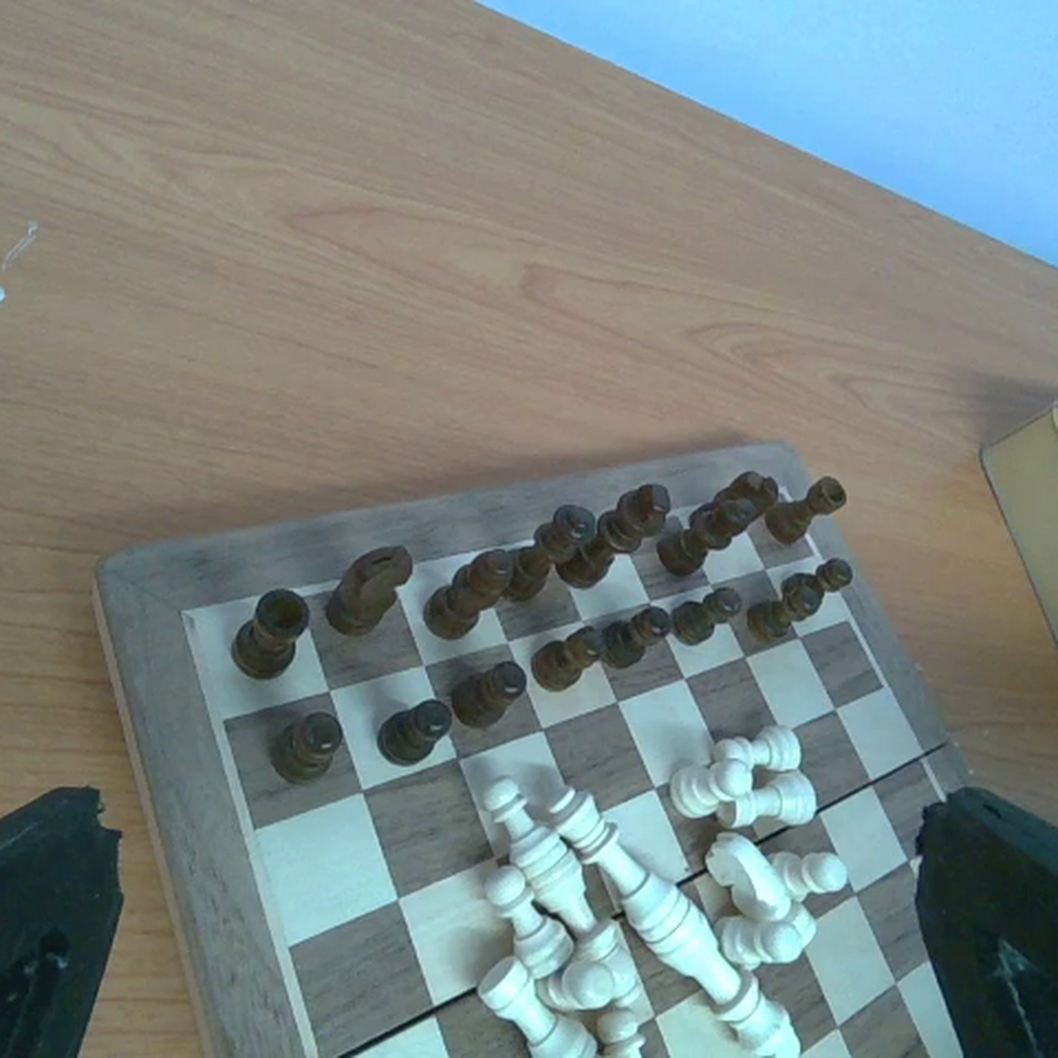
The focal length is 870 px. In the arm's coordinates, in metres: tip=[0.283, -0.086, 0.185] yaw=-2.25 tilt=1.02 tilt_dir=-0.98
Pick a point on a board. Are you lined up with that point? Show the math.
Board: at (340, 931)
Where the gripper would land if it went straight down: (259, 943)
Offset right in the picture ≈ 0.020 m
Offset up in the picture ≈ 0.004 m
Picture right, in the arm's axes = (cos(yaw), sin(yaw)) = (cos(-2.25), sin(-2.25)) = (-0.628, -0.778)
Picture up, in the arm's axes = (-sin(yaw), cos(yaw)) = (0.778, -0.628)
Move = offset right · picture right + offset up · picture up = 0.020 · (-0.628, -0.778) + 0.004 · (0.778, -0.628) = (-0.009, -0.018) m
New position = tip + move = (0.283, -0.086) + (-0.009, -0.018) = (0.274, -0.104) m
Distance to move = √((-0.009)² + (-0.018)²) = 0.02012 m
Lined up (within 0.02 m)? 0.02012 ≥ 0.02, so no
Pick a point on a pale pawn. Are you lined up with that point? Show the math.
Pale pawn: at (702, 787)
Where the gripper would land if it went straight down: (259, 943)
Offset right in the picture ≈ 0.129 m
Offset up in the picture ≈ 0.047 m
Picture right, in the arm's axes = (cos(yaw), sin(yaw)) = (cos(-2.25), sin(-2.25)) = (-0.628, -0.778)
Picture up, in the arm's axes = (-sin(yaw), cos(yaw)) = (0.778, -0.628)
Move = offset right · picture right + offset up · picture up = 0.129 · (-0.628, -0.778) + 0.047 · (0.778, -0.628) = (-0.044, -0.130) m
New position = tip + move = (0.283, -0.086) + (-0.044, -0.130) = (0.239, -0.216) m
Distance to move = √((-0.044)² + (-0.130)²) = 0.137 m
Lined up (within 0.02 m)? 0.137 ≥ 0.02, so no
